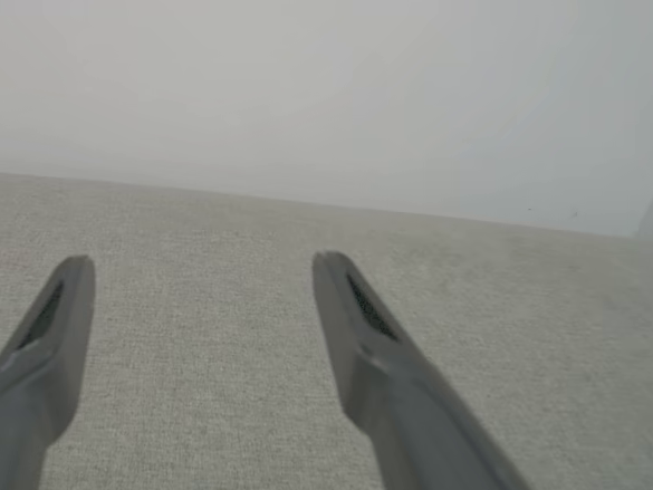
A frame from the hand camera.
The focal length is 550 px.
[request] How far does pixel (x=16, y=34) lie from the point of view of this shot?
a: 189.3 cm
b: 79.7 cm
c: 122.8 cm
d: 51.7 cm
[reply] d: 51.7 cm
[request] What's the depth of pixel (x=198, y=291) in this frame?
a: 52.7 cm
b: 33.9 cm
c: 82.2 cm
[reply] b: 33.9 cm
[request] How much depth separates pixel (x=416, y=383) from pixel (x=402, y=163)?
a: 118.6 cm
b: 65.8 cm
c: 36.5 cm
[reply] b: 65.8 cm
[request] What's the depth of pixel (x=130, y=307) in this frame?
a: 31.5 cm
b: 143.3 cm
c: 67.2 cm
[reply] a: 31.5 cm
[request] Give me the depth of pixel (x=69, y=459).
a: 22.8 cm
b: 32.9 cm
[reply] a: 22.8 cm
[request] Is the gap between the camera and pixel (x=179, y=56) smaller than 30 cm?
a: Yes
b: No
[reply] b: No
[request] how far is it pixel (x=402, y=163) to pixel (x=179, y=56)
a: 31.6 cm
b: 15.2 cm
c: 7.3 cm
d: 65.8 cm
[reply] a: 31.6 cm
